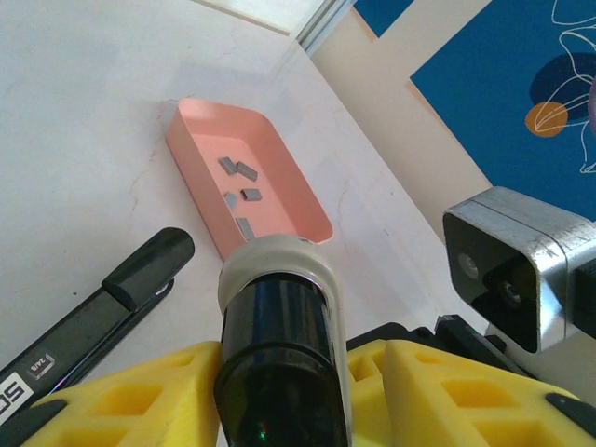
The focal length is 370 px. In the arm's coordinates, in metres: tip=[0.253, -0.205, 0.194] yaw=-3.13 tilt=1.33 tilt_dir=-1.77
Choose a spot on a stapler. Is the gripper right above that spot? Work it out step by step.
Stapler: at (279, 327)
Where the gripper would land: (304, 359)
Offset right in the image ~ -0.016 m
Offset up in the image ~ -0.002 m
Image right, in the arm's axes = (cos(yaw), sin(yaw)) = (cos(-3.13), sin(-3.13)) = (-1.000, -0.012)
Image up, in the arm's axes = (-sin(yaw), cos(yaw)) = (0.012, -1.000)
Move = offset right * image right + offset up * image up = -0.016 * (-1.000, -0.012) + (-0.002) * (0.012, -1.000) = (0.016, 0.002) m
Goal = tip + move = (0.253, -0.205) + (0.016, 0.002) = (0.269, -0.203) m
Length of the move = sqrt(0.016**2 + 0.002**2) = 0.016 m
Lined up (within 0.02 m)? 0.016 < 0.02, so yes
